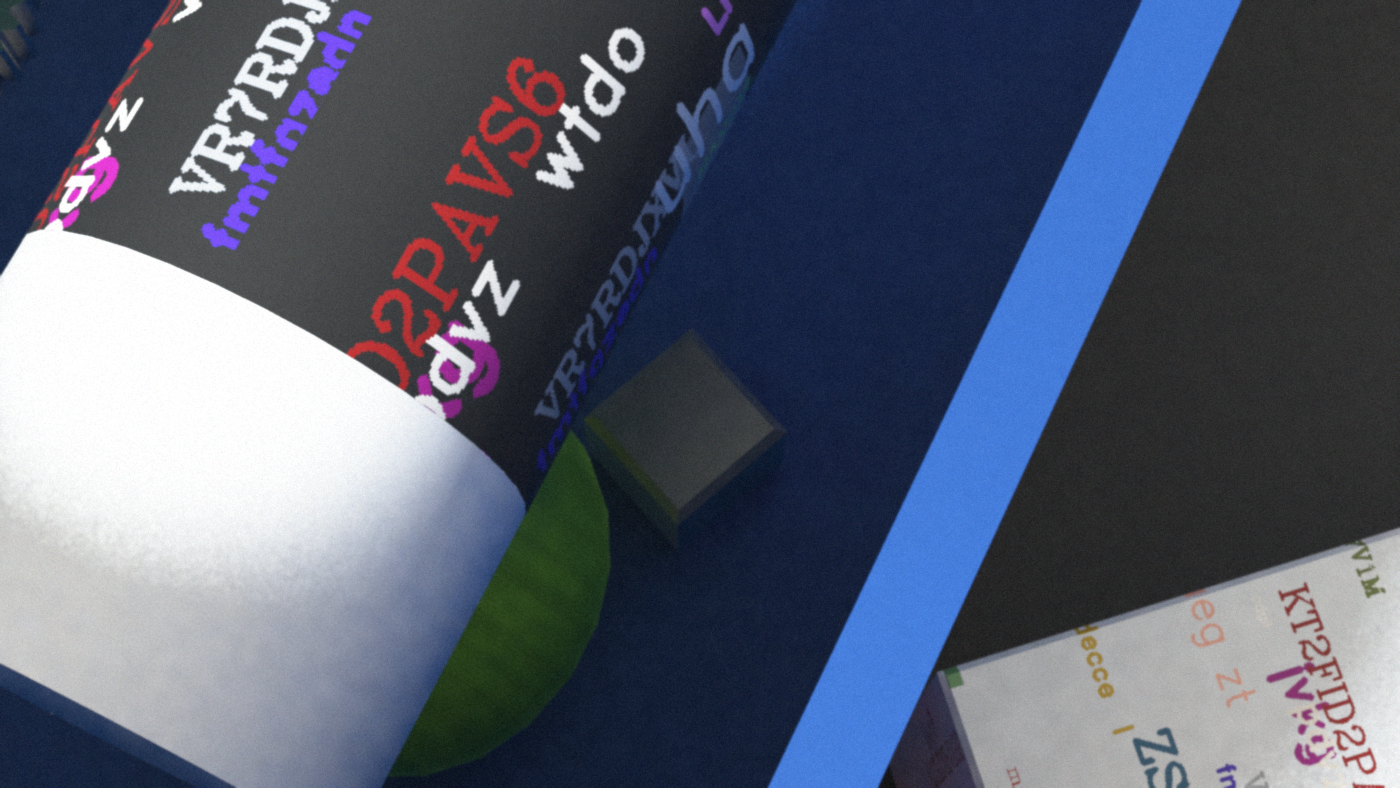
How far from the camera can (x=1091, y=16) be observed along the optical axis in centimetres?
36.0

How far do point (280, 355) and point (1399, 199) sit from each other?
0.202m

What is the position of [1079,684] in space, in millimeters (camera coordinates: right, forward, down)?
(43, 260, 33)

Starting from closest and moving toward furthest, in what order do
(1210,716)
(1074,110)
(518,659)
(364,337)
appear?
(364,337)
(1210,716)
(518,659)
(1074,110)

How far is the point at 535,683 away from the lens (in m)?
0.291

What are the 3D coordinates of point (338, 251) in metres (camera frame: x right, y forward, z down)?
(-0.035, 0.221, -0.014)

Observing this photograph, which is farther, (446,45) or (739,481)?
(739,481)

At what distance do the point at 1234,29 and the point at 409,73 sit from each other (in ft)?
0.586

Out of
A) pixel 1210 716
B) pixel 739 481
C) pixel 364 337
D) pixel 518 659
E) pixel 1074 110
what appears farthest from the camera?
pixel 1074 110

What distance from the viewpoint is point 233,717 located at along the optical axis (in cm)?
21.4

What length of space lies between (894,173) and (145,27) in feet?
0.387

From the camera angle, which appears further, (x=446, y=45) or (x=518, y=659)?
(x=518, y=659)

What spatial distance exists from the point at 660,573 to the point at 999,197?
0.077 m

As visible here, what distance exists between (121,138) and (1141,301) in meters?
0.173

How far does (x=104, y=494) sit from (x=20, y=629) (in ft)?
0.047

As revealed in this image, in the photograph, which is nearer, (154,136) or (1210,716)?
(154,136)

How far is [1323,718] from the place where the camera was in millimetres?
259

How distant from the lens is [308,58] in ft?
0.744

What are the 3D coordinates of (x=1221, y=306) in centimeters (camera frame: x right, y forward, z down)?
(7.9, 35.0, -1.3)

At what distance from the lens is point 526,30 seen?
23.1 cm

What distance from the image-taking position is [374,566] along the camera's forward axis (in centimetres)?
22.2

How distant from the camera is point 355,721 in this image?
0.225m

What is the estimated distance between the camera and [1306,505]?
1.122 ft
